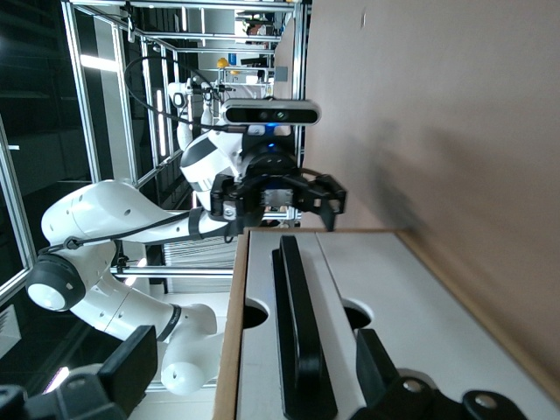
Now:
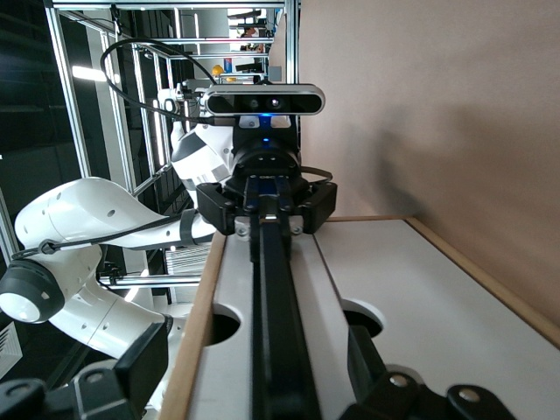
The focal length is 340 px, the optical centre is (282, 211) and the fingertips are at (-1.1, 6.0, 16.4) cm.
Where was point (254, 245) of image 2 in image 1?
[275, 251]
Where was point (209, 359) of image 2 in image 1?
[247, 337]
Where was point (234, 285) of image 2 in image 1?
[260, 283]
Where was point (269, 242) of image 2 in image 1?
[289, 249]
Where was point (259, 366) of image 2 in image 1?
[291, 342]
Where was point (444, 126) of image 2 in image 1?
[430, 146]
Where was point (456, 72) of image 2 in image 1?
[442, 100]
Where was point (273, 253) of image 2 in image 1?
[293, 258]
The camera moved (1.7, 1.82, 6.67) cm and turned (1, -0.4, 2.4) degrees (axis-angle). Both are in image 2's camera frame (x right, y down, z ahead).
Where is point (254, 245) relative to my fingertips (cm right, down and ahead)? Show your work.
Same point in image 1: (275, 251)
Lens distortion: small
With the camera's turn undone = (275, 251) rotated by (-1, 0.4, -2.4) degrees = (279, 257)
Disparity in x = 279 − 254 = 25 px
Pixels from centre = 279 − 282 = -3 px
Depth = (focal length × move right − pixels from centre × move ahead) / disparity = (340 × 1.7 − (-3) × 6.67) / 25 = (578 − (-20.01)) / 25 = 598.01 / 25 = 23.9 cm
Right of the camera = (x − centre x) × depth / focal length = (254 − 282) × 23.9 / 340 = -2.0 cm
Down from the camera = (y − centre y) × depth / focal length = (245 − 211) × 23.9 / 340 = 2.4 cm
Offset = (right, down, depth) − fingertips = (-2.0, 2.4, 23.9) − (-1.1, 6.0, 16.4) = (-0.9, -3.6, 7.5) cm
Between the fingers? no
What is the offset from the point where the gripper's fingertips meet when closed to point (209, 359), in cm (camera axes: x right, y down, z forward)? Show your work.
Same point in image 1: (247, 337)
Lens distortion: small
With the camera's turn undone = (247, 337) rotated by (-1, 0.4, -2.4) degrees = (255, 345)
Disparity in x = 255 − 209 = 46 px
Pixels from centre = 255 − 282 = -27 px
Depth = (focal length × move right − pixels from centre × move ahead) / disparity = (340 × 1.7 − (-27) × 6.67) / 46 = (578 − (-180.09)) / 46 = 758.09 / 46 = 16.5 cm
Right of the camera = (x − centre x) × depth / focal length = (209 − 282) × 16.5 / 340 = -3.5 cm
Down from the camera = (y − centre y) × depth / focal length = (359 − 211) × 16.5 / 340 = 7.2 cm
Offset = (right, down, depth) − fingertips = (-3.5, 7.2, 16.5) − (-1.1, 6.0, 16.4) = (-2.4, 1.2, 0.1) cm
Between the fingers? maybe
